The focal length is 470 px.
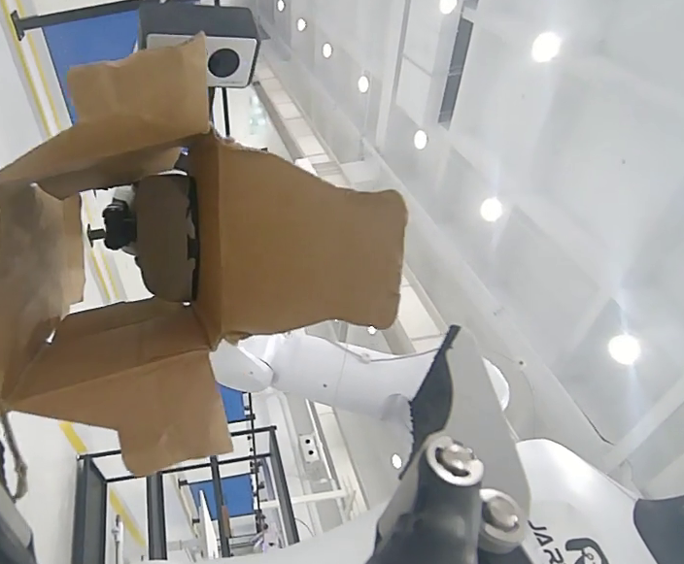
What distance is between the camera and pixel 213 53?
0.253 meters

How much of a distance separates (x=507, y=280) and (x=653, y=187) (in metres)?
1.614

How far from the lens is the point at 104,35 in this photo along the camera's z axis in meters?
2.528

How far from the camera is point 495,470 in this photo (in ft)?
0.310

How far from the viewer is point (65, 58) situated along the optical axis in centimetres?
254.2

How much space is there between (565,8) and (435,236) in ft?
8.175

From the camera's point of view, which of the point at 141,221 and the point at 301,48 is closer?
the point at 141,221

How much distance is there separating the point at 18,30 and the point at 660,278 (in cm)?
487.2

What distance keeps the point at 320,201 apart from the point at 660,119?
15.259 ft

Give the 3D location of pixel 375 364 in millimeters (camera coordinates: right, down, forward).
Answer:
(43, 110, 652)

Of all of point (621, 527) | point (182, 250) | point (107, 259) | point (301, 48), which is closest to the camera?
point (182, 250)

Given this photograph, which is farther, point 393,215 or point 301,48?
point 301,48

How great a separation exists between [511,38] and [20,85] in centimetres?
428.7

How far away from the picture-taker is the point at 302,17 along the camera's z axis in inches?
290.39

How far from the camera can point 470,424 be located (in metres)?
0.101

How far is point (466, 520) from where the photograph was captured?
0.256 feet

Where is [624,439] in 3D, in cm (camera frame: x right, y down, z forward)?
(241.5, 137.5, 466.4)

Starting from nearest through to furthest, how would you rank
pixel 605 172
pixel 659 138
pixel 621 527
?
1. pixel 621 527
2. pixel 659 138
3. pixel 605 172

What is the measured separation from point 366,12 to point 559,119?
299.6 cm

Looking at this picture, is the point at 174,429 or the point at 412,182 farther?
the point at 412,182

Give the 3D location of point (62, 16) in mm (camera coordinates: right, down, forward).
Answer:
(-1534, -1535, 2359)

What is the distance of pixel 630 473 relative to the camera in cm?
475.0

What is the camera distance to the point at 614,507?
485 millimetres
